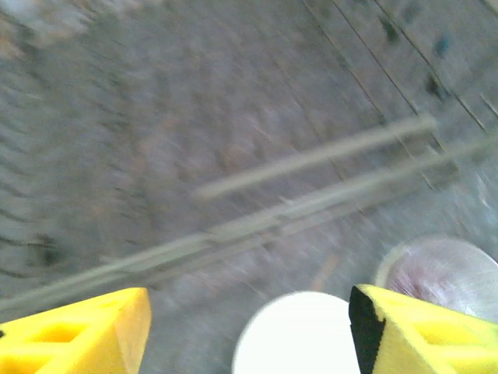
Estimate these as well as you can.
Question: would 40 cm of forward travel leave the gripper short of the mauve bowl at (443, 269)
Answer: no

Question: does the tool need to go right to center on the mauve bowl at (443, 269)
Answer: yes

